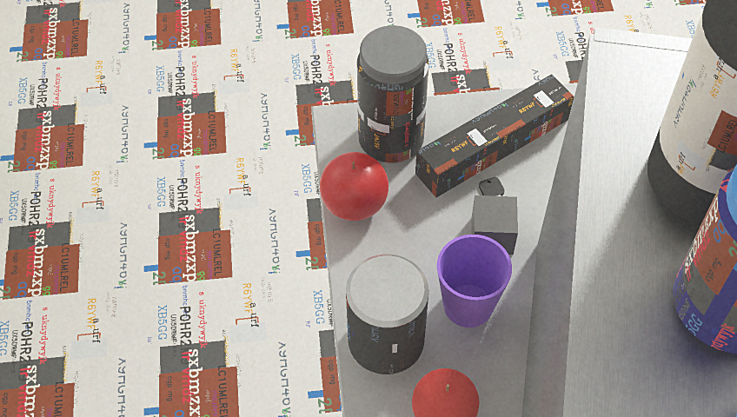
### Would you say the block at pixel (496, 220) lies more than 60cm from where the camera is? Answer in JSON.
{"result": true}

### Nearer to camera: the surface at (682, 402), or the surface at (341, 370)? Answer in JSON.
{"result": "surface at (682, 402)"}

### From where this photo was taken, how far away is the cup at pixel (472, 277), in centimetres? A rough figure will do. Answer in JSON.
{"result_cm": 109}

